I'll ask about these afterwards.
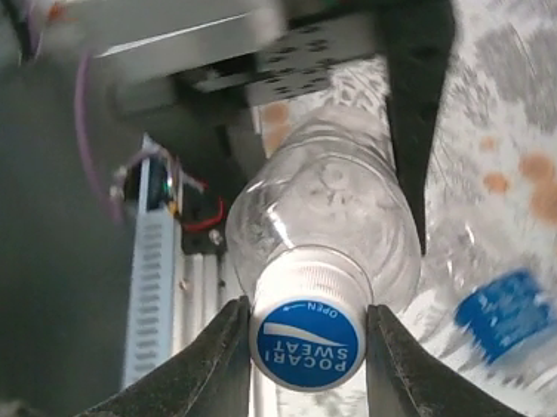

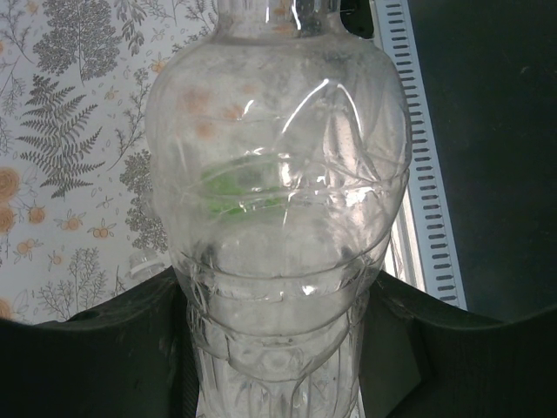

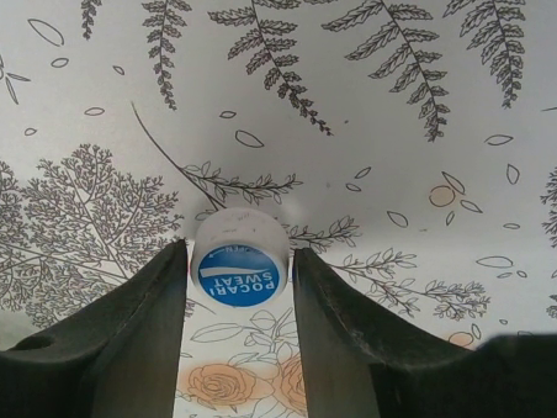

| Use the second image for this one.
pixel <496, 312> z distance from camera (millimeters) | 361 |
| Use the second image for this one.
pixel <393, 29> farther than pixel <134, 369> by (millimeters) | 346 |
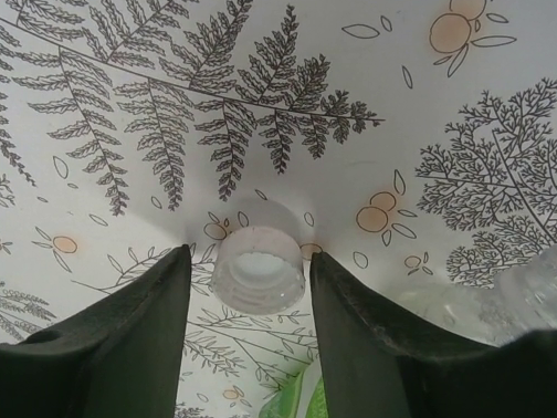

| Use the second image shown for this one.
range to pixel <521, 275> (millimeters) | 367 |
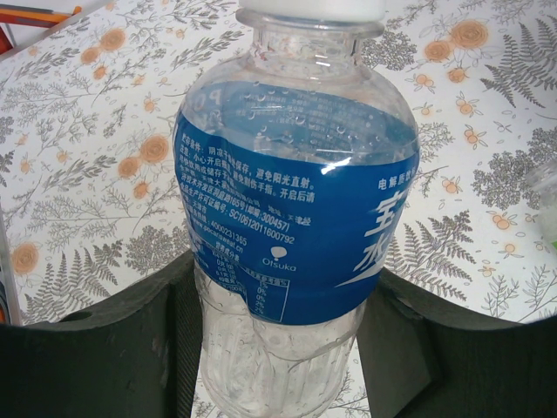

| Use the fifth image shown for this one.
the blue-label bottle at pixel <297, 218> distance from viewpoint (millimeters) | 75 |
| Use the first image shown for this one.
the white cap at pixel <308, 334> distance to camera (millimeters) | 135 |
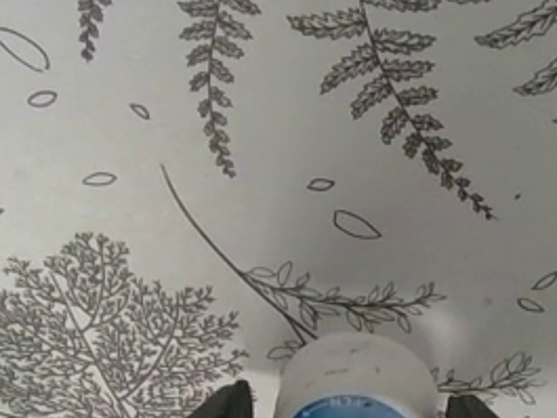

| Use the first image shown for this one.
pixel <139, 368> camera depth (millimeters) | 492 |
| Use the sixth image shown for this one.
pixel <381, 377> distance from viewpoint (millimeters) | 141 |
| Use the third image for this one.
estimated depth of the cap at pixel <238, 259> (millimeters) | 141 |
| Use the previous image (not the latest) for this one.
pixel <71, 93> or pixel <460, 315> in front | pixel <460, 315> |
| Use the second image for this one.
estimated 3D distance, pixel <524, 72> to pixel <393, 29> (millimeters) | 153 |
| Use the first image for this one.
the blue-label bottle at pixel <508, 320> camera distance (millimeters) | 376 |
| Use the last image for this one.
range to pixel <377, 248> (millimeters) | 141 |
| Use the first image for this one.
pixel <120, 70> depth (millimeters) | 133 |
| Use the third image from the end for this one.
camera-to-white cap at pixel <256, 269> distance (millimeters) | 144 |
